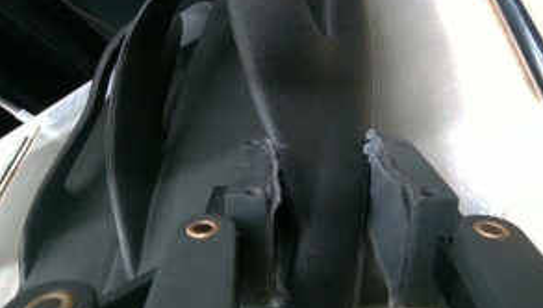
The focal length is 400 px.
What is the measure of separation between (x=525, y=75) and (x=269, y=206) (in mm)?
116

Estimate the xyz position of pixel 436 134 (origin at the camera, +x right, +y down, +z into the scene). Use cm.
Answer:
(6.0, -0.7, 14.3)

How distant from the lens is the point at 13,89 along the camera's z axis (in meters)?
1.486

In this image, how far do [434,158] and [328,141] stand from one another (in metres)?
0.062

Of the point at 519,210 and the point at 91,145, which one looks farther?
the point at 91,145

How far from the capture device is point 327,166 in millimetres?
92

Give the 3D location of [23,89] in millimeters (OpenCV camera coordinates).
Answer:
(-911, -236, 1498)

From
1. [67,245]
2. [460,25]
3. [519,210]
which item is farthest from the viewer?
[67,245]

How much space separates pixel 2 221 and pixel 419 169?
394 millimetres

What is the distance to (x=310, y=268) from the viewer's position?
8.3cm

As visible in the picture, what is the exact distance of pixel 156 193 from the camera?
181 mm

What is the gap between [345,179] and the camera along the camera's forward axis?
0.300 ft

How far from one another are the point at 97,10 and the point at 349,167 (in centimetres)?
168.6

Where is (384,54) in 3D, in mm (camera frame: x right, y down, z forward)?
(53, -46, 184)

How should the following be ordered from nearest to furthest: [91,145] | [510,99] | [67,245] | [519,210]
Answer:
1. [519,210]
2. [510,99]
3. [67,245]
4. [91,145]

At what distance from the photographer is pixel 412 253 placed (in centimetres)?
7.2

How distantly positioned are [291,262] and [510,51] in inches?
4.81

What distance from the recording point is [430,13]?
0.591 ft

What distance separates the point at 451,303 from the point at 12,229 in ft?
1.214

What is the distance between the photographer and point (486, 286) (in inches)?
2.17

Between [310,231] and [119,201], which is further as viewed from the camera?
[119,201]

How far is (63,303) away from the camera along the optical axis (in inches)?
2.27

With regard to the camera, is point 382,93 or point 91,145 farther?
point 91,145
